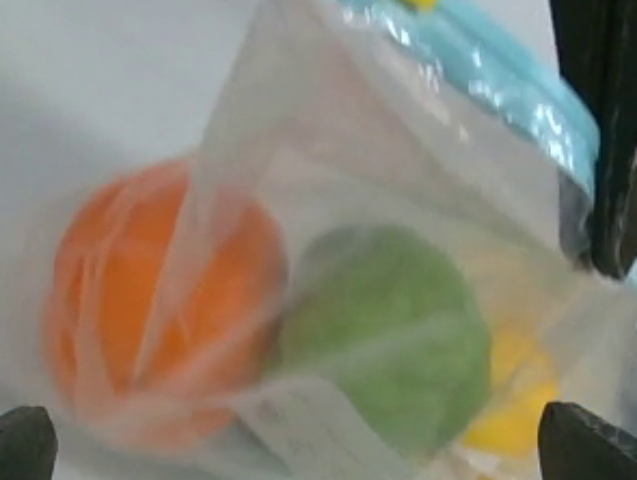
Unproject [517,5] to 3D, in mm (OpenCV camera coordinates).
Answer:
(151, -176, 664)

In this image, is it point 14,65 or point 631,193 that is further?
point 14,65

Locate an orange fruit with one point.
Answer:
(134, 301)

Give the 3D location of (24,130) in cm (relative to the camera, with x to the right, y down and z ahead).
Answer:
(-15.1, -5.5, 43.9)

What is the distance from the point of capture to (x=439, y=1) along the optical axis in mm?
162

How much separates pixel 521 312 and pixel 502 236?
25 mm

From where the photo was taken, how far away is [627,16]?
176 millimetres

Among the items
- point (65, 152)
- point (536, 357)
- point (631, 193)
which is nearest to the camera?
point (631, 193)

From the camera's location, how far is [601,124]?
18.3 centimetres

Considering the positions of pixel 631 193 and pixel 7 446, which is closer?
pixel 7 446

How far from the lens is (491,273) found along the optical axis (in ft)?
0.636

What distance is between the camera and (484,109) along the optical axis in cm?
16.9

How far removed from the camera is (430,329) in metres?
0.206

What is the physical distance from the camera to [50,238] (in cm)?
42.2

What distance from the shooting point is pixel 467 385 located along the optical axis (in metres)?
0.214

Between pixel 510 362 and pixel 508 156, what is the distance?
0.061 metres

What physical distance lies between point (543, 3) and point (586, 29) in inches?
20.80

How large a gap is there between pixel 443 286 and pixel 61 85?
1.060 feet
